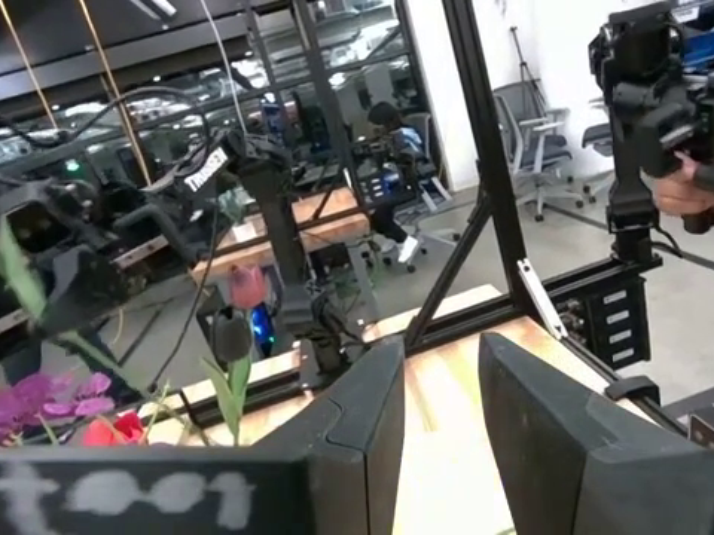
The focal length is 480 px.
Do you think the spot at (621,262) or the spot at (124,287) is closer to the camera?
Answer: the spot at (124,287)
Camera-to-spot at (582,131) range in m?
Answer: about 4.04 m
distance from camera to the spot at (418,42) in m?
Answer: about 4.50 m
